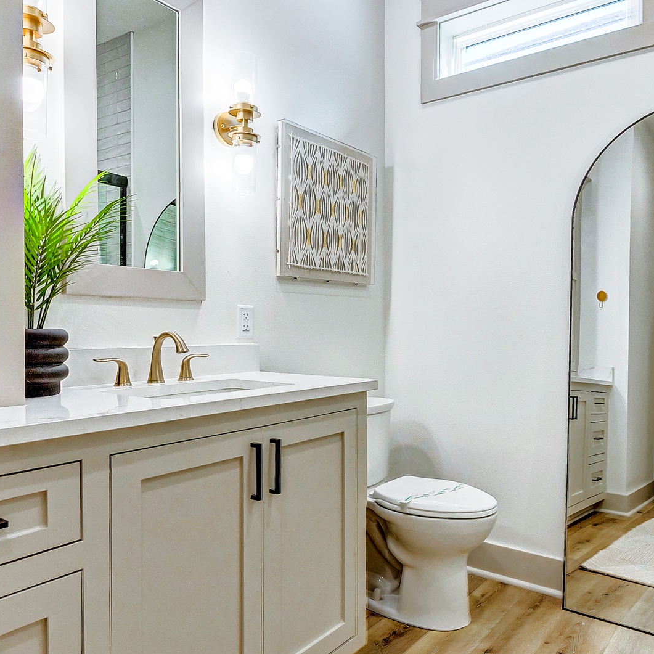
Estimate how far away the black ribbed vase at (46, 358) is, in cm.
125.0
